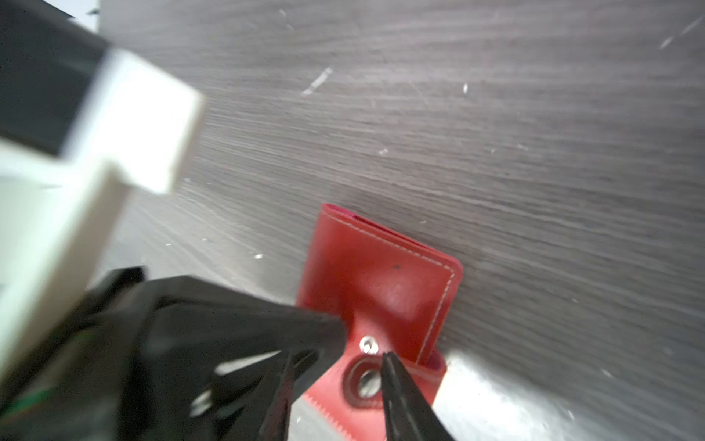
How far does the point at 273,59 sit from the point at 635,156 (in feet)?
0.613

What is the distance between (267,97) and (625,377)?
21.6cm

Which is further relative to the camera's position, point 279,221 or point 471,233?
point 279,221

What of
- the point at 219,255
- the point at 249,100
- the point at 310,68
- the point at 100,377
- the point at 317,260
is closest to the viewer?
the point at 100,377

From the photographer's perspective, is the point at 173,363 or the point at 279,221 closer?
the point at 173,363

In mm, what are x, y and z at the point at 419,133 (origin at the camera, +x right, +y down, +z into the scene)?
(36, -39, 117)

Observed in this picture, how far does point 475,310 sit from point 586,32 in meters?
0.103

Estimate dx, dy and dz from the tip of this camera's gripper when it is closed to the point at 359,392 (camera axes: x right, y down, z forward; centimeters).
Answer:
(0.6, 2.0, 1.4)

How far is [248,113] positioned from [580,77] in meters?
0.184

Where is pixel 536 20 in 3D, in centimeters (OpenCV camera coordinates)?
(7.3, -7.1, 9.3)

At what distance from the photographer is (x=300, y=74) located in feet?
0.509

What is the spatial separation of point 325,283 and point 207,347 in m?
0.058

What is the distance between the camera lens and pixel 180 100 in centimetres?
6.8

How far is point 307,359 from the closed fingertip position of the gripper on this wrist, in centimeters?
2.0

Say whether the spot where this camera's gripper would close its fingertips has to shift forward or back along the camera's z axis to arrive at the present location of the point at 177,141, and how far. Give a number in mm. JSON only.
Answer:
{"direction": "back", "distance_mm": 27}

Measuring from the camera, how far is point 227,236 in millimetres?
204

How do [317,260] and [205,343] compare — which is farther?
[317,260]

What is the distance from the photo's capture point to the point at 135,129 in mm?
64

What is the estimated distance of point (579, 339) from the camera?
90 millimetres

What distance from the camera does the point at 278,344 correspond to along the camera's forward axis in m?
0.091

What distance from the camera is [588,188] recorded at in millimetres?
87

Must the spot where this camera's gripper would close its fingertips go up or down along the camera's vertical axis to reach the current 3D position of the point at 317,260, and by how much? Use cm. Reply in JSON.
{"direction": "up", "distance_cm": 3.2}

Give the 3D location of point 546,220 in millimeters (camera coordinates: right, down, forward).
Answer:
(77, 0, 93)

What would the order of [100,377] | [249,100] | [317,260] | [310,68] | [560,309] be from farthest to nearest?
[249,100]
[310,68]
[317,260]
[560,309]
[100,377]

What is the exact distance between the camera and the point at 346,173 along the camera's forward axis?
0.140 metres

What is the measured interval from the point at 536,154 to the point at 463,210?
0.105ft

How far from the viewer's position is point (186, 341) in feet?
0.249
